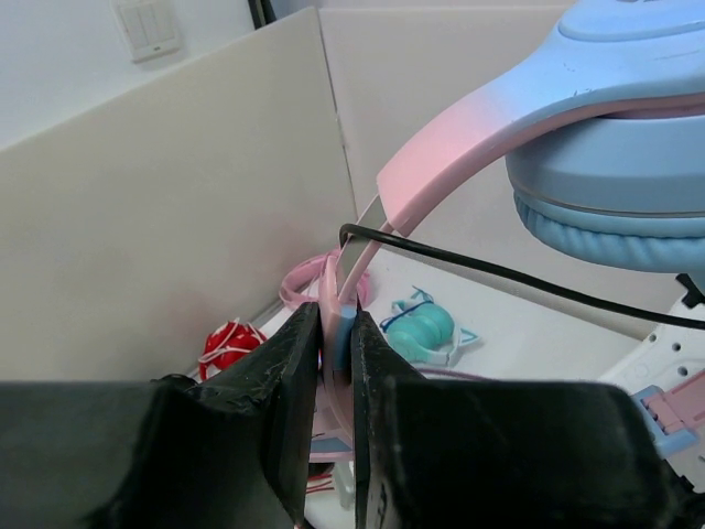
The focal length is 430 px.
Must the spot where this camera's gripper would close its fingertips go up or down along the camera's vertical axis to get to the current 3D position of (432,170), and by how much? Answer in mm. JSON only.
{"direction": "up", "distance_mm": 39}

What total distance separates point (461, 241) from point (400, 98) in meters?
0.331

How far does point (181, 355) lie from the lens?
0.866 meters

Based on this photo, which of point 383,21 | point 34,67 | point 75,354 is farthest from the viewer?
point 383,21

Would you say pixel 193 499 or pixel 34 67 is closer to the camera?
pixel 193 499

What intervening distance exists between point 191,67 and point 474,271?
0.686 metres

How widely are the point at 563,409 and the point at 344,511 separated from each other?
0.695 meters

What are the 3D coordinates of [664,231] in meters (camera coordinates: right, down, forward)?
(0.067, -0.008, 0.092)

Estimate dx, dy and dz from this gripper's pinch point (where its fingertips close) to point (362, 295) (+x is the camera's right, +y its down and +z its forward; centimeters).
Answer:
(2.8, 4.3, 79.0)

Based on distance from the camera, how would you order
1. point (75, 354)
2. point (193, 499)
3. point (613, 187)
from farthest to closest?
1. point (75, 354)
2. point (613, 187)
3. point (193, 499)

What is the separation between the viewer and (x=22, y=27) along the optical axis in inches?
22.40

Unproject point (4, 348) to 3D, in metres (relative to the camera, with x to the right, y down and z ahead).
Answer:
(-0.500, 0.116, 0.616)

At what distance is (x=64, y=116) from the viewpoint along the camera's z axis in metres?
0.635

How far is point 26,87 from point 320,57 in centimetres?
50.8

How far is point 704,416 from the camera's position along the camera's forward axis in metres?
0.329

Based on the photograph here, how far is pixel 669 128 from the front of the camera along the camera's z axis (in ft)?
0.277

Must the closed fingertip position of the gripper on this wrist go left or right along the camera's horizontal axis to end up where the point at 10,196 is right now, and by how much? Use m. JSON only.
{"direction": "left", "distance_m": 0.441}

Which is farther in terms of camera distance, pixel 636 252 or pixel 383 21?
pixel 383 21

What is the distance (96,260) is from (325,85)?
22.08 inches

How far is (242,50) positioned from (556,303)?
0.762m

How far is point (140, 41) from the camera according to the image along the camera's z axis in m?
0.676

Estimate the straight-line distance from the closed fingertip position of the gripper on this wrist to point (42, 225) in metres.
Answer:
0.625

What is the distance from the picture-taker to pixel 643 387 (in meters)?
0.349

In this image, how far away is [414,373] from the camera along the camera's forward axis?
0.290 feet

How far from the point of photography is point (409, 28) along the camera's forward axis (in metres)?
0.738

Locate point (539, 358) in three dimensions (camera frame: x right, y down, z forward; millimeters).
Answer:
(343, 166, 791)

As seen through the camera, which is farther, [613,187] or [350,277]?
[350,277]
